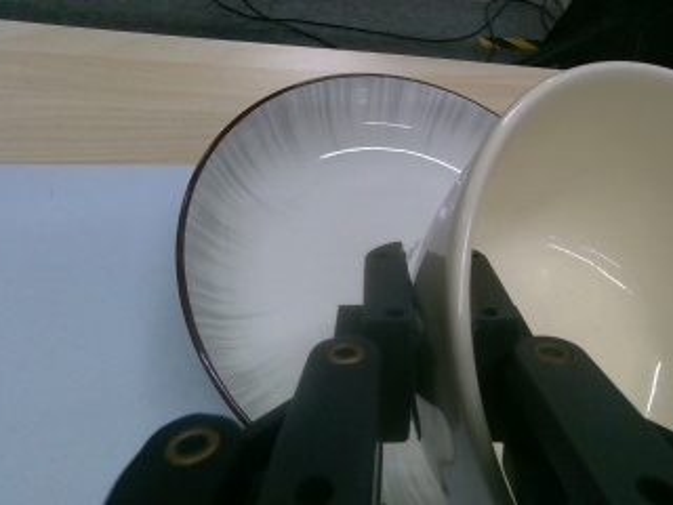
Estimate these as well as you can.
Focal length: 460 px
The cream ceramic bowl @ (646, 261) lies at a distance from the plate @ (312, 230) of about 121 mm.
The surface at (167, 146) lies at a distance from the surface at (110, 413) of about 126 mm.
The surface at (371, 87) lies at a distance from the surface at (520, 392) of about 176 mm.
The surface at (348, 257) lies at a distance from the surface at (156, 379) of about 84 mm.
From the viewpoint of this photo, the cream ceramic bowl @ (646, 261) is 120 mm away.
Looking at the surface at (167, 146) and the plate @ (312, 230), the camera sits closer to the plate @ (312, 230).
